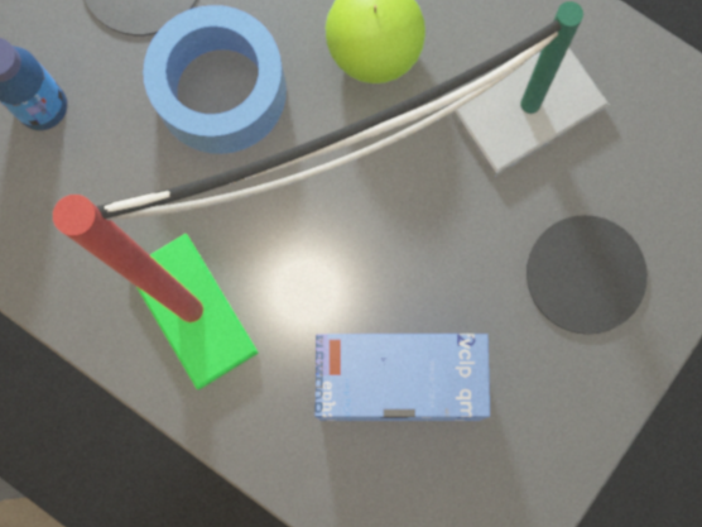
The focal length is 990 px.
point x=484, y=336 distance from the box @ x=402, y=377 (cm)	6.8
real distance the coaster @ x=586, y=274 to point x=172, y=183 (cm)	35.5
the box @ x=402, y=377 range from camera (cm)	72.9
point x=544, y=113 depth from viewpoint (cm)	83.5
more distant: the bottle @ x=20, y=84 or point x=691, y=362	point x=691, y=362
relative depth point x=172, y=183 wrt point x=484, y=336 (cm)	11.2
